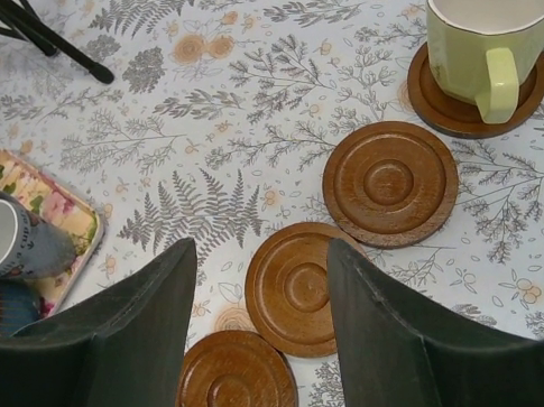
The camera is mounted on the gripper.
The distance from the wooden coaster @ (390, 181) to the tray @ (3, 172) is 18.0 in.
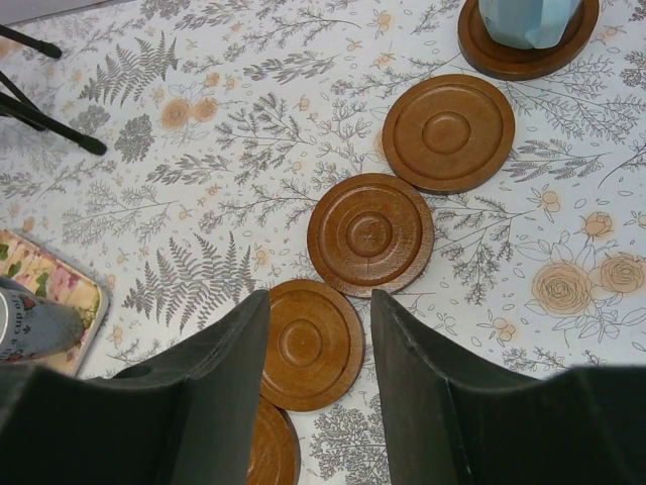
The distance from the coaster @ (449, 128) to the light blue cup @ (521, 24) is 3.5 in.
